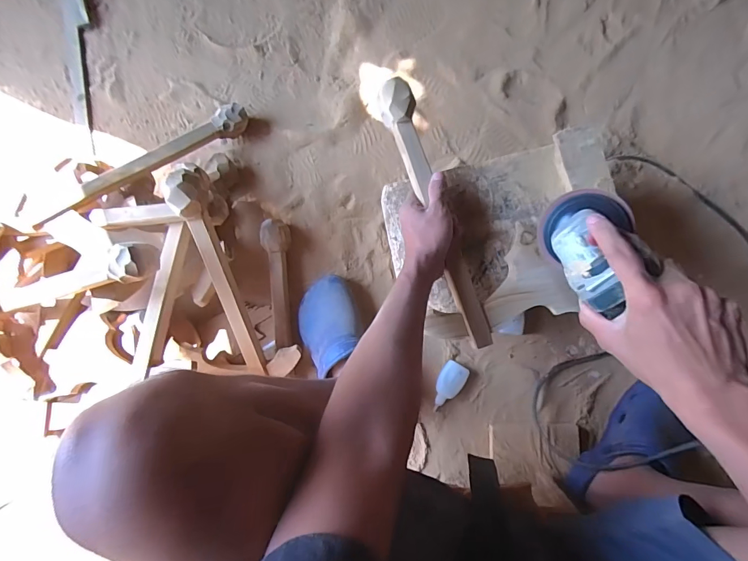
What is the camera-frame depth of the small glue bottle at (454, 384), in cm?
68.1
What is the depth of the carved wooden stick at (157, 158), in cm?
63.8
